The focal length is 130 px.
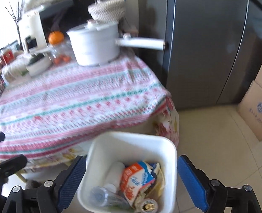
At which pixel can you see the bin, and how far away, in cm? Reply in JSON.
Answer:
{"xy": [131, 138], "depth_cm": 35.1}

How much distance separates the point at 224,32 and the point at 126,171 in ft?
2.339

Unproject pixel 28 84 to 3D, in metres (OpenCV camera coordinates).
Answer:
(-0.549, -0.142, 0.524)

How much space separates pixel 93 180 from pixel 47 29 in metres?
0.791

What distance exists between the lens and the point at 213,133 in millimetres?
622

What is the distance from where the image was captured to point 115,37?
50.3cm

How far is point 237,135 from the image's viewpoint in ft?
1.976

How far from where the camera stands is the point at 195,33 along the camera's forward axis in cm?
40.7

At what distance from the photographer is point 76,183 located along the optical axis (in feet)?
0.266

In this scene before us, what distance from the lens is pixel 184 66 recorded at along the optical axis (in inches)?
20.21

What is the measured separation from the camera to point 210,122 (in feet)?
2.222

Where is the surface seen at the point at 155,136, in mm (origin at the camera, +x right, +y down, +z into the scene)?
(68, 81, 340)

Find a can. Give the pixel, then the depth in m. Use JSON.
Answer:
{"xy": [149, 205], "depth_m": 0.259}

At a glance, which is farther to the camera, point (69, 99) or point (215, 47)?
point (215, 47)

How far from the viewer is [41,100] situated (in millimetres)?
408

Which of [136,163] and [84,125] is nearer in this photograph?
[84,125]

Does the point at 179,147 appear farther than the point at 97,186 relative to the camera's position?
Yes

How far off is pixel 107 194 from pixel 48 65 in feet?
2.277

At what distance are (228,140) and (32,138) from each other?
921mm
